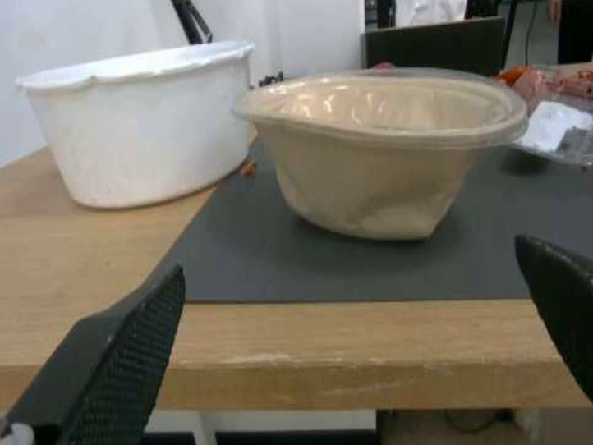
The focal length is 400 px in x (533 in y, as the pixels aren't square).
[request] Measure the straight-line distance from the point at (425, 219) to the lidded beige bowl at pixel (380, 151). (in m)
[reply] 0.053 m
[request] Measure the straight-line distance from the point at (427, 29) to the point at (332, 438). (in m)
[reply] 0.826 m
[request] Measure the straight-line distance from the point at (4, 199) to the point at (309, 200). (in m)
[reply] 0.365 m
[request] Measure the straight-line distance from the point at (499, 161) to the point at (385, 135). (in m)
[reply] 0.213 m
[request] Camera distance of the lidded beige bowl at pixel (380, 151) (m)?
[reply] 0.218 m
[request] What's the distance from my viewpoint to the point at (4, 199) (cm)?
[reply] 44.3 cm
